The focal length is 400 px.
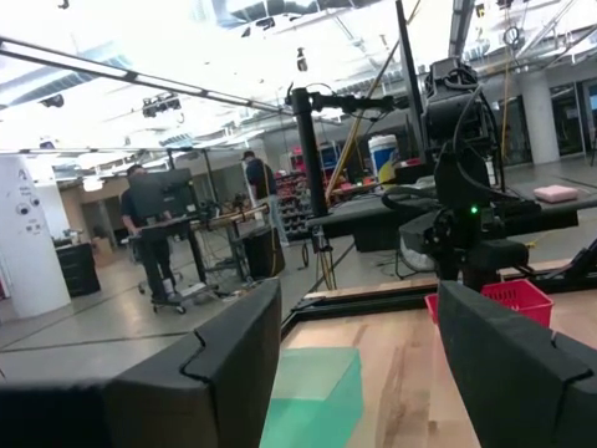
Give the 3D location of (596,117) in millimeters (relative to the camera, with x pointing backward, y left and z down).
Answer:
(-4419, -3452, -1234)

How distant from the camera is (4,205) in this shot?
4.254 metres

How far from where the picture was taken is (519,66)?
4.400m

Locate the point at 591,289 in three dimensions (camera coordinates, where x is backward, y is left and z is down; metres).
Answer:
(-0.613, -0.472, 0.105)

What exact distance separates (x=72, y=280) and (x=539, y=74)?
5.885 m

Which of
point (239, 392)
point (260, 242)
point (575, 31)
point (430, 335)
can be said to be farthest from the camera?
point (575, 31)

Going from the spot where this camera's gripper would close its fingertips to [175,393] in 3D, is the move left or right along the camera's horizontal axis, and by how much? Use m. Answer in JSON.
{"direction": "left", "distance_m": 0.032}

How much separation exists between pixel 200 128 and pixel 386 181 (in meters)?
3.926

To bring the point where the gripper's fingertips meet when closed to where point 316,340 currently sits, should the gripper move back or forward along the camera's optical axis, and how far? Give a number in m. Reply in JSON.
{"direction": "forward", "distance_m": 0.586}

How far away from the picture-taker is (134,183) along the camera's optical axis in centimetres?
356.2

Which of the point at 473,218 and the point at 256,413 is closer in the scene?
the point at 256,413

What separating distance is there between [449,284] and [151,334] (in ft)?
11.530

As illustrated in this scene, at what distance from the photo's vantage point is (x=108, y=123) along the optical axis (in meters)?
4.885

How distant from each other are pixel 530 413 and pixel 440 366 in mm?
495

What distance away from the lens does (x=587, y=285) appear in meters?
0.615

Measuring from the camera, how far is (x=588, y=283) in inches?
24.17

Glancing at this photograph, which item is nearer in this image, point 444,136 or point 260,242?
point 444,136

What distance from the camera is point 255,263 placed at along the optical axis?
382.5 cm

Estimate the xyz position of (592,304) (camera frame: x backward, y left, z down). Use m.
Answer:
(-0.563, -0.436, 0.119)

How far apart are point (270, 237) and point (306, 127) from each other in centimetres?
275.1

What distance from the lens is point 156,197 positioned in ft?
11.954

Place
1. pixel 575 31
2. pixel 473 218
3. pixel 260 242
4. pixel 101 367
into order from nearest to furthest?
pixel 473 218, pixel 101 367, pixel 260 242, pixel 575 31

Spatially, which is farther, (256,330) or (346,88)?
(346,88)

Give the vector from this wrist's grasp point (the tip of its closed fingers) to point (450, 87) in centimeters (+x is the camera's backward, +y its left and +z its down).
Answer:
(-45.0, -19.9, -21.3)

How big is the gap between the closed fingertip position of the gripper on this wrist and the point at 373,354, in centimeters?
52.2

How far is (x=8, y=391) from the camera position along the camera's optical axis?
36mm

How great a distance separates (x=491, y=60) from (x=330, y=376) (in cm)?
498.9
